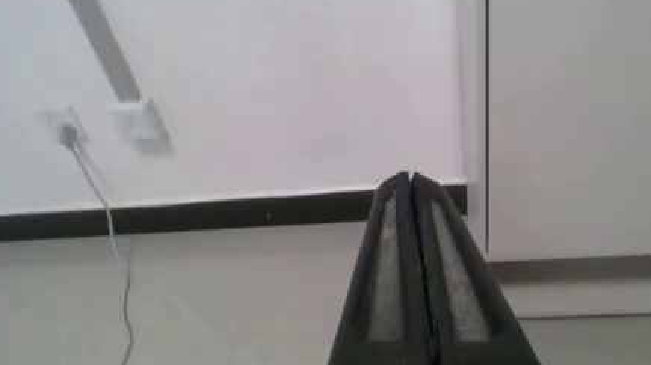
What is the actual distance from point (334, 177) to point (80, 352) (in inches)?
18.25

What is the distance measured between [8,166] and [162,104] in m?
0.324

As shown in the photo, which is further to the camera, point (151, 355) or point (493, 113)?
point (151, 355)

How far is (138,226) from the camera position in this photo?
2.938 ft

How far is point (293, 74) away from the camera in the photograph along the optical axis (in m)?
0.715

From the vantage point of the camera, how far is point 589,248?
545 mm

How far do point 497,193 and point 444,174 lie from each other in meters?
0.256

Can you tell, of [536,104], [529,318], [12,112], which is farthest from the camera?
[12,112]

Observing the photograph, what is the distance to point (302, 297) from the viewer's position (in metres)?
0.736

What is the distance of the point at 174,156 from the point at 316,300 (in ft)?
1.077

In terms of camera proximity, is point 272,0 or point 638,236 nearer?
point 638,236

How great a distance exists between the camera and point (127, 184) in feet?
2.826

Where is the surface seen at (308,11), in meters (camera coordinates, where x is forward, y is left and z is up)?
(0.667, 0.021, 0.225)

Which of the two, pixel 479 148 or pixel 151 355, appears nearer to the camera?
pixel 479 148

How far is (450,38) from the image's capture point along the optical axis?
0.653 metres

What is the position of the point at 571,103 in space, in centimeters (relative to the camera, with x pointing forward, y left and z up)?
(44.5, -23.0, 7.4)

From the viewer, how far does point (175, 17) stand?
698mm

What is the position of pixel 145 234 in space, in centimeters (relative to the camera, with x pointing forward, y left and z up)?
(91.1, 32.3, -9.6)

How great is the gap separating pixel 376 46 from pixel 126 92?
0.376m

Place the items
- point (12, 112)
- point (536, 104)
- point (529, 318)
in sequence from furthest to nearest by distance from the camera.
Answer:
point (12, 112)
point (529, 318)
point (536, 104)

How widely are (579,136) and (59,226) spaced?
2.861 feet

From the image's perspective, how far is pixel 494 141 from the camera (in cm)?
47.6

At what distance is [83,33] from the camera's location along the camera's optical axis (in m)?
0.726
